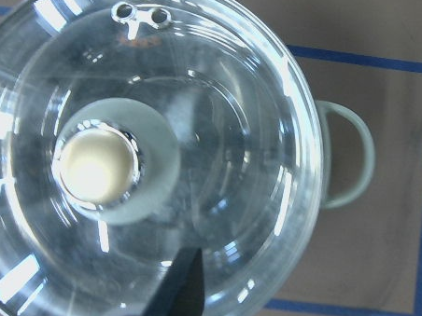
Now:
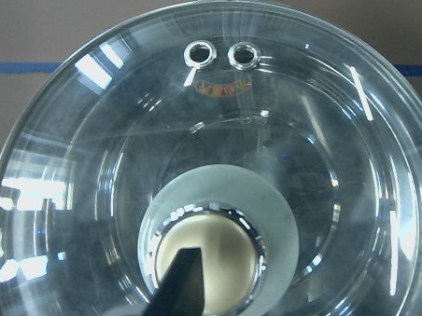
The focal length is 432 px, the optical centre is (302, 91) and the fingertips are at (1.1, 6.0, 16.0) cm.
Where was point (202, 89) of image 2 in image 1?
[122, 39]
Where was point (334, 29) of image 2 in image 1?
[236, 4]
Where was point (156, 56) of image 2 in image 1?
[97, 9]
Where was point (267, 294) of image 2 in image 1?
[146, 201]
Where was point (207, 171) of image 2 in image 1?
[116, 102]
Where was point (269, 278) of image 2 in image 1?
[149, 189]
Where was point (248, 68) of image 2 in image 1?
[162, 27]
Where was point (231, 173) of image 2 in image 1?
[134, 106]
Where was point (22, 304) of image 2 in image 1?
out of view
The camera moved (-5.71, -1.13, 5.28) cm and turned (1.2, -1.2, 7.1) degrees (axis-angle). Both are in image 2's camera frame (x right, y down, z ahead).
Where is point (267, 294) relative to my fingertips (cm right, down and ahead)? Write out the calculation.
Match in image 1: (146, 201)
Lens distortion: small
Without the rotation = (146, 201) rotated by (-1.2, 1.2, -7.1) degrees = (171, 228)
Shift in x = 171 − 267 = -96 px
Pixels from centre = 171 − 302 = -131 px
Depth = (focal length × move right − pixels from centre × move ahead) / shift = (432 × (-5.71) − (-131) × 5.28) / (-96) = (-2466.72 − (-691.68)) / (-96) = -1775.04 / (-96) = 18.5 cm
Right of the camera = (x − centre x) × depth / focal length = (267 − 302) × 18.5 / 432 = -1.5 cm
Down from the camera = (y − centre y) × depth / focal length = (294 − 91) × 18.5 / 432 = 8.7 cm
Offset = (right, down, depth) − fingertips = (-1.5, 8.7, 18.5) − (1.1, 6.0, 16.0) = (-2.6, 2.7, 2.5) cm
Would the fingertips close on that exact spot? no
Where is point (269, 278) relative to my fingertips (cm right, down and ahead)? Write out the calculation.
Match in image 1: (149, 189)
Lens distortion: small
Without the rotation = (149, 189) rotated by (-1.2, 1.2, -7.1) degrees = (172, 215)
Shift in x = 172 − 269 = -97 px
Pixels from centre = 172 − 302 = -130 px
Depth = (focal length × move right − pixels from centre × move ahead) / shift = (432 × (-5.71) − (-130) × 5.28) / (-97) = (-2466.72 − (-686.4)) / (-97) = -1780.32 / (-97) = 18.4 cm
Right of the camera = (x − centre x) × depth / focal length = (269 − 302) × 18.4 / 432 = -1.4 cm
Down from the camera = (y − centre y) × depth / focal length = (278 − 91) × 18.4 / 432 = 8.0 cm
Offset = (right, down, depth) − fingertips = (-1.4, 8.0, 18.4) − (1.1, 6.0, 16.0) = (-2.5, 2.0, 2.4) cm
Would the fingertips close on that exact spot? no
